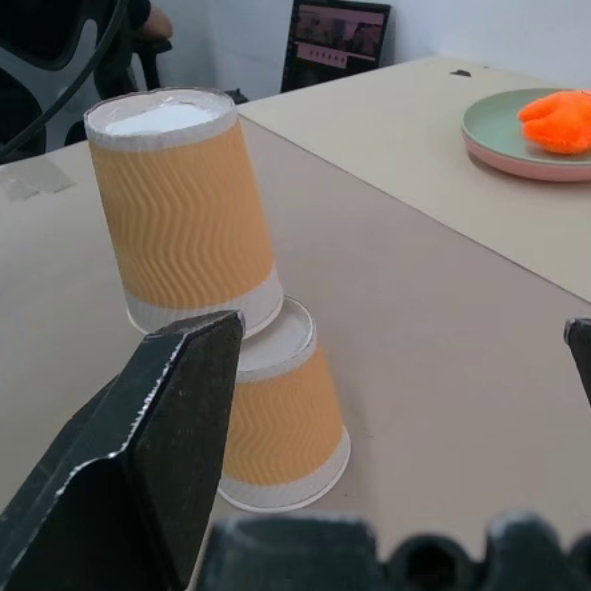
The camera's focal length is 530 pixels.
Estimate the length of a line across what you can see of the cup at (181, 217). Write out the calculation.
True span: about 5.4 cm
Endpoints: (111, 234), (259, 199)
Span in the image = sqrt((259 - 111)^2 + (234 - 199)^2) = 152 px
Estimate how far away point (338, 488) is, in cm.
26.1
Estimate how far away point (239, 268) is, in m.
0.196
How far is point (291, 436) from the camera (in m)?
0.225
